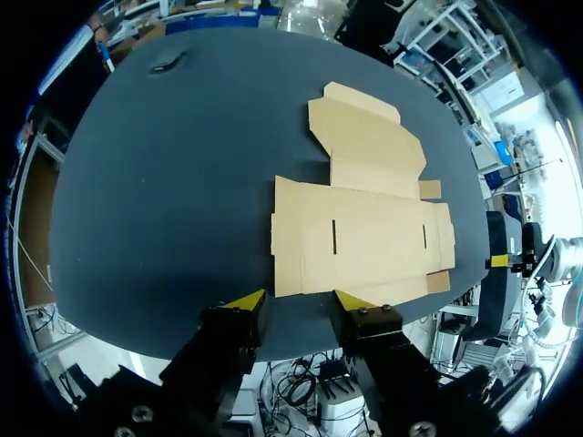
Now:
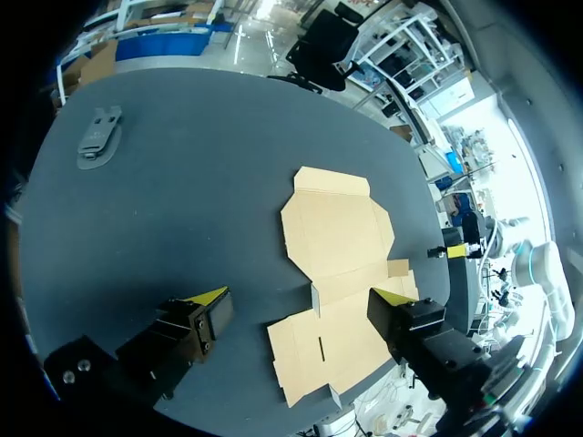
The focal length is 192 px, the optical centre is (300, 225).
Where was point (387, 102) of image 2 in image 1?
[439, 90]
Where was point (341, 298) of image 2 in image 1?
[363, 189]
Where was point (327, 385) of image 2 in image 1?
[332, 293]
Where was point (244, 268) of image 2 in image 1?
[269, 133]
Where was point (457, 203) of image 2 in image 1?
[506, 205]
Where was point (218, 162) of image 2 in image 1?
[261, 73]
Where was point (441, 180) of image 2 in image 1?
[491, 176]
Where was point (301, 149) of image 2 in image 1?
[335, 76]
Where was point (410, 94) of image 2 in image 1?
[461, 83]
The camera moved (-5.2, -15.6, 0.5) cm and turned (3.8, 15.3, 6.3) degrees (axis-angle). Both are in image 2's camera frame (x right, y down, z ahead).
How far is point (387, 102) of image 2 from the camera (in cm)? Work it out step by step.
In image 1: (439, 90)
Lens distortion: too large to triangulate
Depth ~ 265.1 cm
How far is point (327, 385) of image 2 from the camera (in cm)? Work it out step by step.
In image 1: (332, 293)
Lens distortion: too large to triangulate
Depth ~ 22.6 cm
